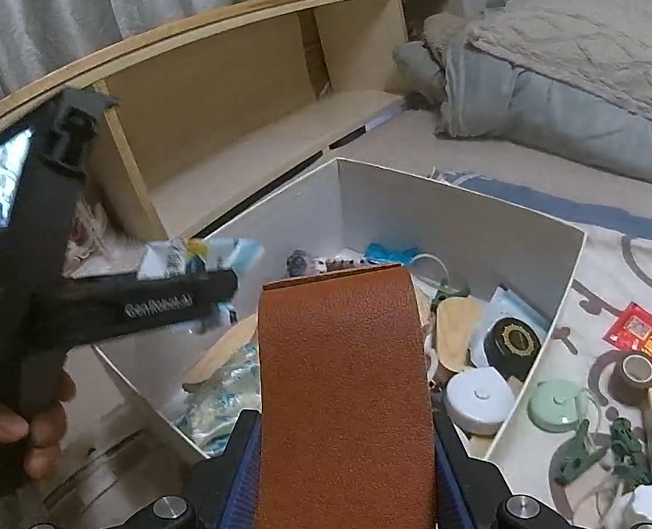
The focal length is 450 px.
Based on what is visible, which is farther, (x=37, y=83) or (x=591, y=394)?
(x=37, y=83)

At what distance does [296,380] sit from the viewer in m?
0.11

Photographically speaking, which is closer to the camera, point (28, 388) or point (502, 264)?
point (28, 388)

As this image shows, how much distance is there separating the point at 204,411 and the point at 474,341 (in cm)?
21.8

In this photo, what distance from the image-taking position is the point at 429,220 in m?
0.42

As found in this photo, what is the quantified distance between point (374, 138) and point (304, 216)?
453mm

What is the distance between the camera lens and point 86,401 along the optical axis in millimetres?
371

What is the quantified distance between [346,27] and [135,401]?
0.98m

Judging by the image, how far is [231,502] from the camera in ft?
0.25

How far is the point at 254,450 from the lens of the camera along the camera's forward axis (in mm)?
98

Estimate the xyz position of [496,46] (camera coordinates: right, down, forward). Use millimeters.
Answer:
(298, -400, 692)

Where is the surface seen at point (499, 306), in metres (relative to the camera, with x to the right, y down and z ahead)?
(0.156, 0.036, 0.378)

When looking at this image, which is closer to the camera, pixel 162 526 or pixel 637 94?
pixel 162 526

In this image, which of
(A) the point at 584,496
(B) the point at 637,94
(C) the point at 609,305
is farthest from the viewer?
(B) the point at 637,94

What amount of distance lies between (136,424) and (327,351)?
11.97 inches

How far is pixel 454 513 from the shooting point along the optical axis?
0.08 m

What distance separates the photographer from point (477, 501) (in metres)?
0.07

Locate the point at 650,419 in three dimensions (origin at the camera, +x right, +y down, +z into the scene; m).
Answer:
(0.248, 0.112, 0.259)

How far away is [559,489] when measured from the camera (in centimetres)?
24.9

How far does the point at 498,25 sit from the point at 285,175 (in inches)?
19.39

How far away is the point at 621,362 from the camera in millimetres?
302

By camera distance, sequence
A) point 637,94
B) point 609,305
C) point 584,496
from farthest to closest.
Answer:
1. point 637,94
2. point 609,305
3. point 584,496

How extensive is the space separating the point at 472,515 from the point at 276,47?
41.52 inches
